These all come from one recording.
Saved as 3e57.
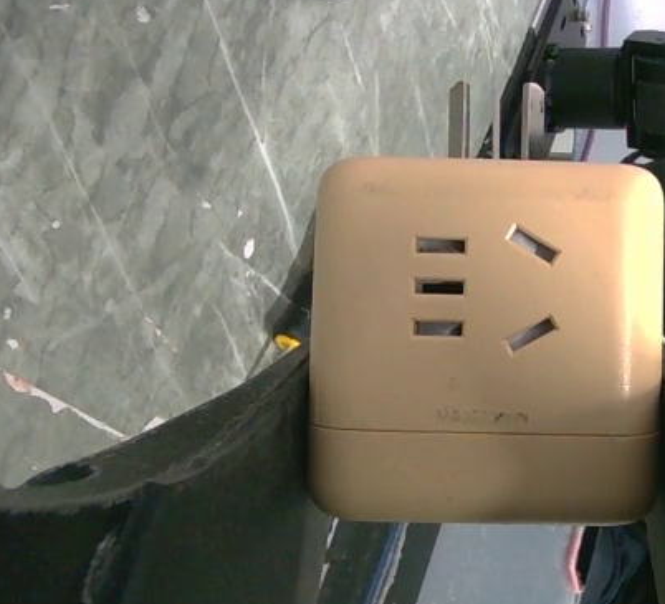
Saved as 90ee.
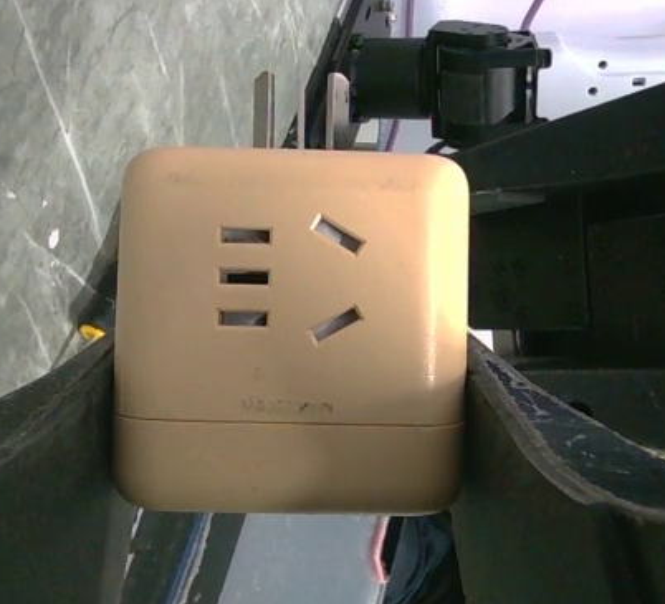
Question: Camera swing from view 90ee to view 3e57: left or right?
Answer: left

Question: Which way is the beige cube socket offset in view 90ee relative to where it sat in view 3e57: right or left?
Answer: left

